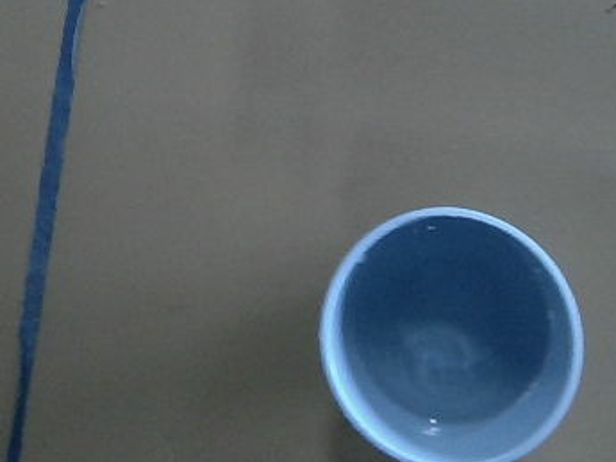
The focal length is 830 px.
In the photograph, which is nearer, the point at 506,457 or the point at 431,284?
the point at 506,457

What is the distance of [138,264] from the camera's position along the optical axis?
0.379 meters

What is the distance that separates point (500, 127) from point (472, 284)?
0.070 meters

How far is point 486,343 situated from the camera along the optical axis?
33.4 cm

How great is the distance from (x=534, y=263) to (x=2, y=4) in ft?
0.916

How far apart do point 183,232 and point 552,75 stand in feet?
0.579

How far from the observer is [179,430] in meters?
0.377

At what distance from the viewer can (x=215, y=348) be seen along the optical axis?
1.225ft

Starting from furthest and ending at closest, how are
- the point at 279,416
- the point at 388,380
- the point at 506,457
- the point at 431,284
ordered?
the point at 279,416 → the point at 431,284 → the point at 388,380 → the point at 506,457

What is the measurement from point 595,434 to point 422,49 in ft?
0.584

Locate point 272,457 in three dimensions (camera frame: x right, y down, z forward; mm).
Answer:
(-15, 97, 370)

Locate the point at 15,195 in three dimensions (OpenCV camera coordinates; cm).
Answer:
(-13.4, -1.7, 38.9)

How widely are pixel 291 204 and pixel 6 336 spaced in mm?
145

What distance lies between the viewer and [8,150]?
0.390 meters

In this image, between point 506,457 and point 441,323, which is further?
point 441,323

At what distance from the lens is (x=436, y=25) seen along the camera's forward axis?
0.353 metres

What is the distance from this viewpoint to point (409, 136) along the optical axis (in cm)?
35.6

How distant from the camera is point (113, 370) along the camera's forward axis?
38.2 cm

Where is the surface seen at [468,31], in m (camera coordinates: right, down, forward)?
(0.070, -0.087, 0.350)

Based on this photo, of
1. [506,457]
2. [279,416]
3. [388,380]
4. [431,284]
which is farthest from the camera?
[279,416]

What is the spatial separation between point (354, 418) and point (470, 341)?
97 mm

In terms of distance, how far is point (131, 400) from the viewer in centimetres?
38.1

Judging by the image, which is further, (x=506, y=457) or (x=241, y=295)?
(x=241, y=295)
